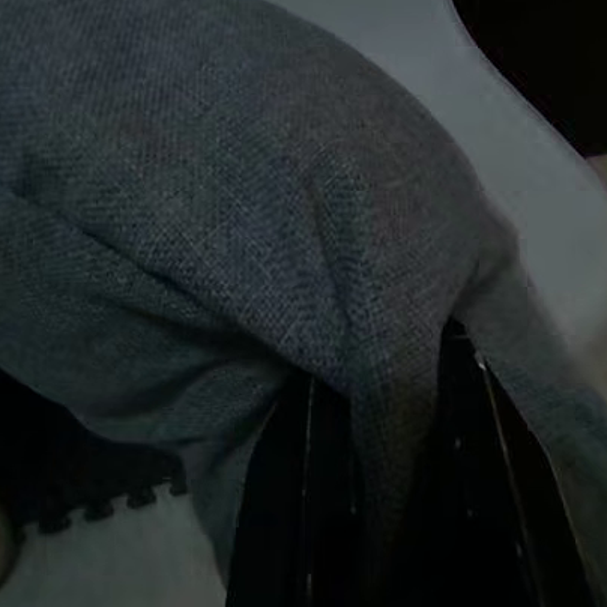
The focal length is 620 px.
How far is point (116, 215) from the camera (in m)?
0.09
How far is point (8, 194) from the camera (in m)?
0.10
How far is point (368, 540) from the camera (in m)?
0.07
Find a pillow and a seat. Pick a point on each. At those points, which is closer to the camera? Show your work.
Pillow: pixel (157, 205), depth ≈ 8.7 cm
Seat: pixel (517, 157), depth ≈ 56.7 cm
Depths: 8.7 < 56.7
Closer to the camera: pillow
